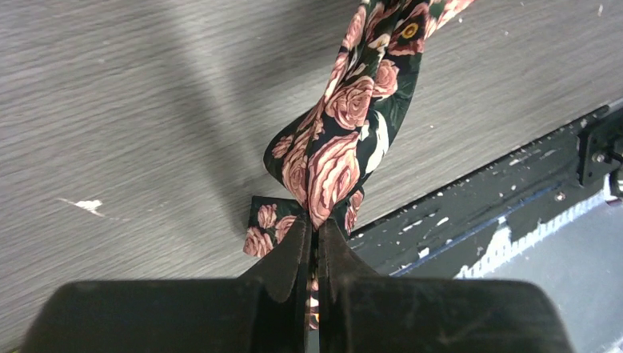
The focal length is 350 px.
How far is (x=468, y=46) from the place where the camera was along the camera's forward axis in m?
0.255

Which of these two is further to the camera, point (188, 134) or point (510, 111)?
point (510, 111)

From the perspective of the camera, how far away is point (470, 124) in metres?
0.284

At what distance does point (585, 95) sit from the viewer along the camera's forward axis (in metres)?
0.330

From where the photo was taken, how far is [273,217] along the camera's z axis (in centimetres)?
21.9

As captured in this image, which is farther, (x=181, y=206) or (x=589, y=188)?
(x=589, y=188)

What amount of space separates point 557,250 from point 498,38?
28.7cm

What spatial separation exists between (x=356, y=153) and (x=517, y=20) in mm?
224

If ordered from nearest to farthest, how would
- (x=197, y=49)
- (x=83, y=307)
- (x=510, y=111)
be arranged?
(x=83, y=307) → (x=197, y=49) → (x=510, y=111)

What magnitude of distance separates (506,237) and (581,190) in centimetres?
11.3

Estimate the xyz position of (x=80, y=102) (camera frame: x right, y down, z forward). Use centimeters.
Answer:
(-11.7, -3.7, 17.6)

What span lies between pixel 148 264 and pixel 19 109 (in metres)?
0.109

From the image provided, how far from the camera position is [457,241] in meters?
0.327

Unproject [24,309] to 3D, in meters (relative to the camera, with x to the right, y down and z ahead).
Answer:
(-0.166, 0.077, 0.200)

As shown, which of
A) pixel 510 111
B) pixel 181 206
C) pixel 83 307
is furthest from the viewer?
pixel 510 111

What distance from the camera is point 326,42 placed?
0.700 feet

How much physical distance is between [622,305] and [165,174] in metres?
0.712

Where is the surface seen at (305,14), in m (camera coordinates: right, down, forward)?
(-0.004, -0.094, 0.203)

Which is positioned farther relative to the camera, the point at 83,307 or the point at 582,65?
the point at 582,65

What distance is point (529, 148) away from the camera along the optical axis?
0.325 m

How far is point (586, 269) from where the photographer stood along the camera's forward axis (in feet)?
1.491

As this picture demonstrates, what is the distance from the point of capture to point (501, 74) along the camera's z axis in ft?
0.913

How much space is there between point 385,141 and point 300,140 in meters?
0.035
